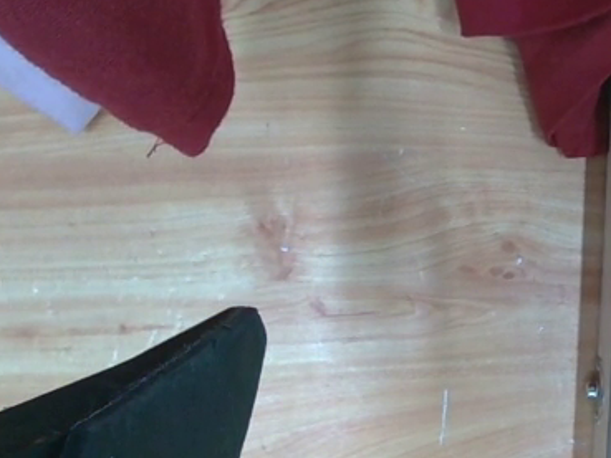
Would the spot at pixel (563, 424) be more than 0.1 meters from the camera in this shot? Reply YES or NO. YES.
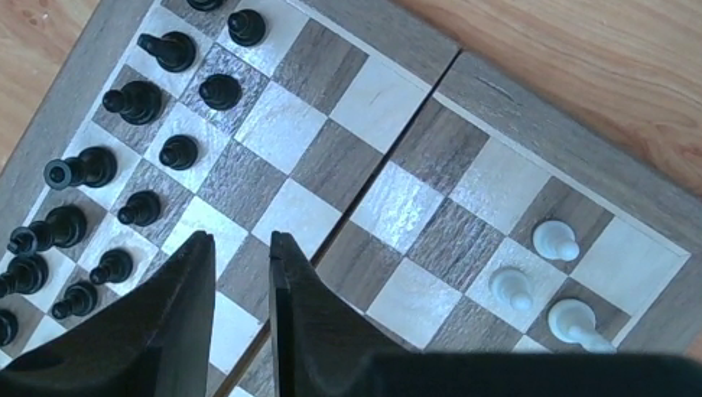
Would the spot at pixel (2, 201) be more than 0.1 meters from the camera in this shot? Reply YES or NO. YES.
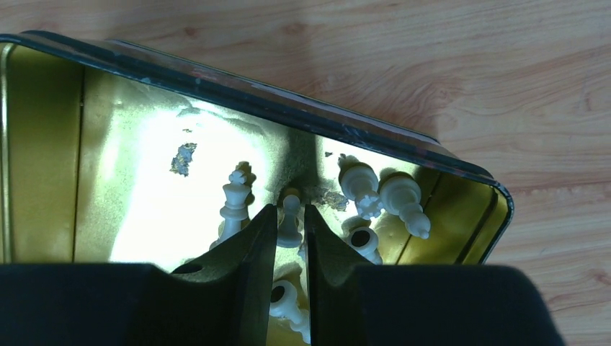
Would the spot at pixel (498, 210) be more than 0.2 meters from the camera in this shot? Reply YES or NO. NO.
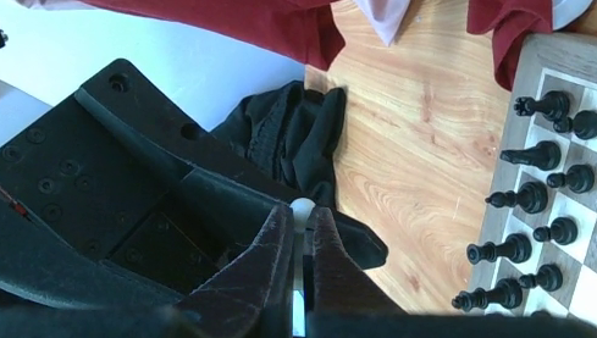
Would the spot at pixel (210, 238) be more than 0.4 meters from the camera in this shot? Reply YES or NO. NO.
